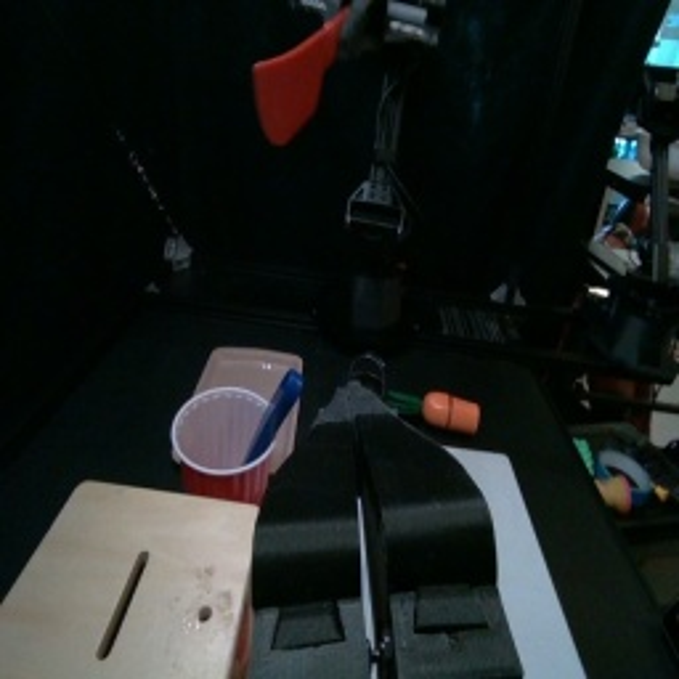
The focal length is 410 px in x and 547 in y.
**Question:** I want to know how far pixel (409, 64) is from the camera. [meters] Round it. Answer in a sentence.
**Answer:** From the lens, pixel (409, 64) is about 0.56 m away.

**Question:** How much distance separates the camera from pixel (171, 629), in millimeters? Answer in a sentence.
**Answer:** In camera coordinates, pixel (171, 629) has a depth of 244 mm.

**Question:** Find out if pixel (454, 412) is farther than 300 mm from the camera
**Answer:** yes

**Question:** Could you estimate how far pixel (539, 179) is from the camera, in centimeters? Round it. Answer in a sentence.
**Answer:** The estimated depth of pixel (539, 179) from the camera is 78 cm.

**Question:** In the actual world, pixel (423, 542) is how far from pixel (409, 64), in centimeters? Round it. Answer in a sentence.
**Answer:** The segment joining pixel (423, 542) and pixel (409, 64) has a length of 59 cm.

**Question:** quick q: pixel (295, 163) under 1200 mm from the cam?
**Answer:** yes

